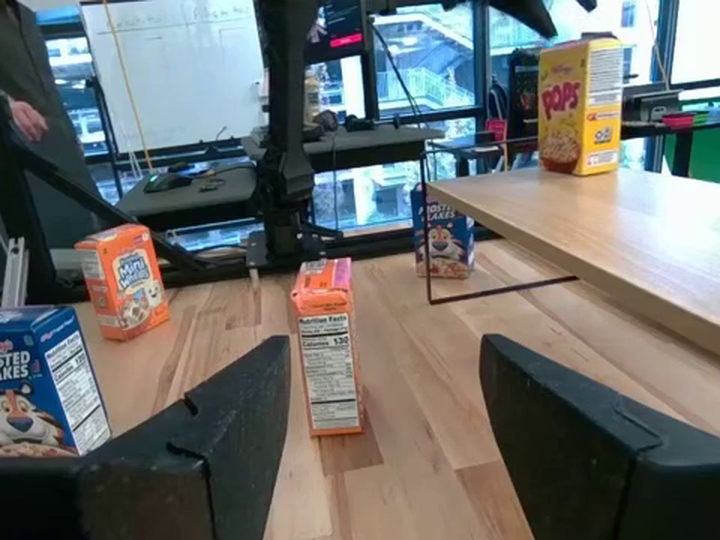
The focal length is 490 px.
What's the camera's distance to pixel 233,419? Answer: 2.7in.
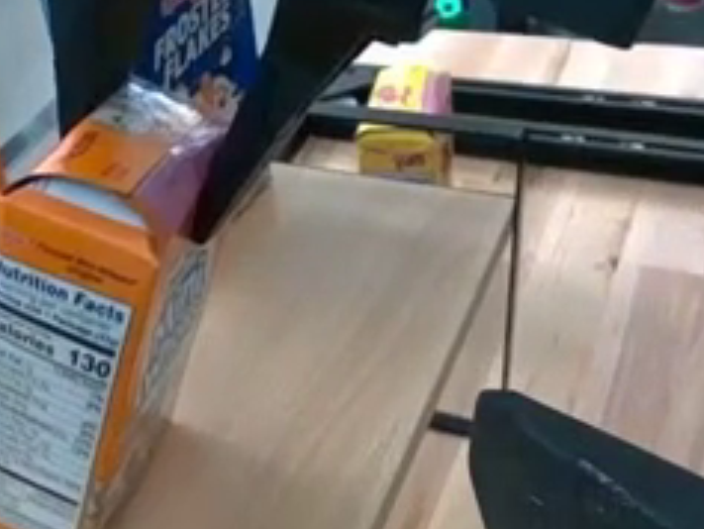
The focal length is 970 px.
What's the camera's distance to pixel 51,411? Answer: 9.2in.
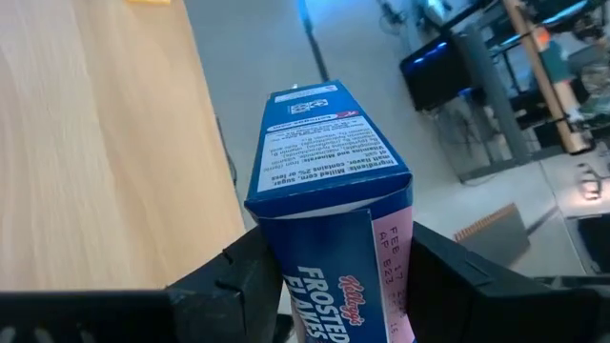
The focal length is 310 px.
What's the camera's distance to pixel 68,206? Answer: 9.3in.
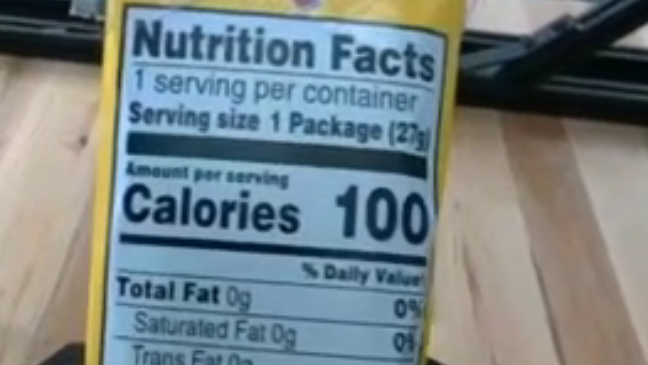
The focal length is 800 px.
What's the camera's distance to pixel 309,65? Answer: 3.5in.
